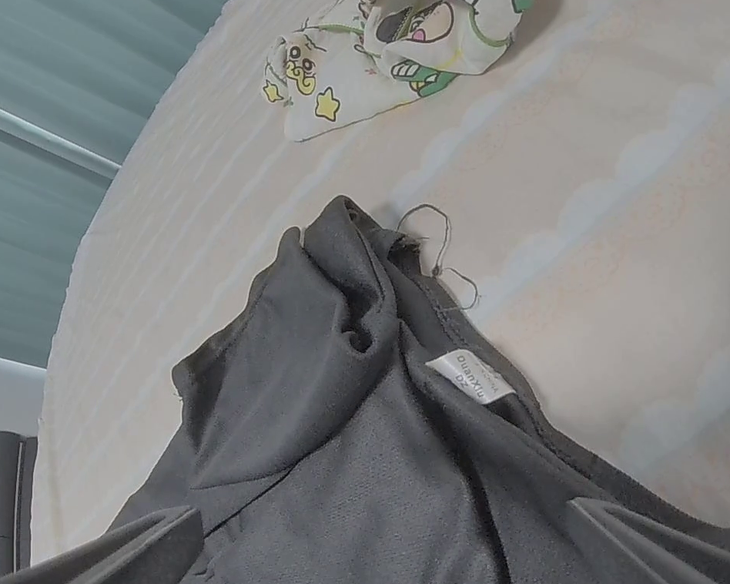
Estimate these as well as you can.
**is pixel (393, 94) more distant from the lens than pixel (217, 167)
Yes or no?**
no

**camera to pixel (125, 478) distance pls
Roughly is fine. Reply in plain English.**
It's roughly 14 inches from the lens.

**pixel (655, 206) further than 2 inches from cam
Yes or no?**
yes

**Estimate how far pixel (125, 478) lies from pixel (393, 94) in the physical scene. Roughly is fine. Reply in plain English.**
Roughly 17 inches.

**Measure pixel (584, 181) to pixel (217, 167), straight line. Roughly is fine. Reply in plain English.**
Somewhere around 16 inches.

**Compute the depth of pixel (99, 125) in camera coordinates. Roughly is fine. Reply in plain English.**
53 inches, roughly.

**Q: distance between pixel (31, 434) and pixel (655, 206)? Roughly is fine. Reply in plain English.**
Approximately 111 inches.

